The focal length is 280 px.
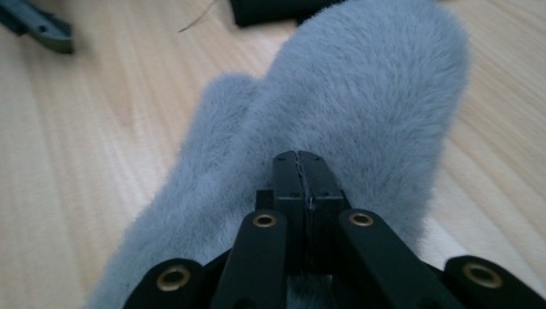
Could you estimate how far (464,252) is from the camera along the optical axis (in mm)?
109

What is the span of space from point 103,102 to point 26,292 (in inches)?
3.47

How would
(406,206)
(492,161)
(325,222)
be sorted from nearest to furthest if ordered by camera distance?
1. (325,222)
2. (406,206)
3. (492,161)

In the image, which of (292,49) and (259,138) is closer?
(259,138)

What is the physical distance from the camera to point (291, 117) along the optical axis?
12.1cm

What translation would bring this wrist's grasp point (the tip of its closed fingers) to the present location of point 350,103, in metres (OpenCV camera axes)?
(0.025, -0.029, 0.009)

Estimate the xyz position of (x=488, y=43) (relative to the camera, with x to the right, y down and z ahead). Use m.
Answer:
(0.117, -0.060, 0.151)

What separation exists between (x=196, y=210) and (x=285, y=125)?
5.0 centimetres

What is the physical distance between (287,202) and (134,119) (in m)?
0.100

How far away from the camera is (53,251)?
0.114 meters

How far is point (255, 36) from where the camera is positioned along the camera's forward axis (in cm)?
15.8

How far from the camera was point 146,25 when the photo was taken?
0.543ft

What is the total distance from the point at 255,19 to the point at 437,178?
122mm

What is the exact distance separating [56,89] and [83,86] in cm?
1.4

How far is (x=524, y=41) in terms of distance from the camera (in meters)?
0.150

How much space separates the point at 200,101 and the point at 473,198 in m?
0.129

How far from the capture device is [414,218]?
0.317 ft

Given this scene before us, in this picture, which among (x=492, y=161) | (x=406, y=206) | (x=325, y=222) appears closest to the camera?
(x=325, y=222)

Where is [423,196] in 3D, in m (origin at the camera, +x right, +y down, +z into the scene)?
(0.053, 0.015, 0.099)

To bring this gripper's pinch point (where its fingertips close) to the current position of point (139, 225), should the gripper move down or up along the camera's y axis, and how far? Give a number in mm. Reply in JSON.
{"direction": "down", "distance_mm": 22}

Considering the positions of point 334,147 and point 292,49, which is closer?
point 334,147

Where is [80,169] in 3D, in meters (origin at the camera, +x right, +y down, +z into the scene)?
(-0.089, 0.007, 0.128)

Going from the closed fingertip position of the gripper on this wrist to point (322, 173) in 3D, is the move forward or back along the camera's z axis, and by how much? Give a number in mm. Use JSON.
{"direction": "back", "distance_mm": 24}

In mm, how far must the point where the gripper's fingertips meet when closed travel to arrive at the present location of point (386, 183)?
35

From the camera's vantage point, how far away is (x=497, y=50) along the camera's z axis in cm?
14.8

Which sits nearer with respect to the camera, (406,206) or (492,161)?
(406,206)

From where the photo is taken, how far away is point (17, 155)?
0.132m
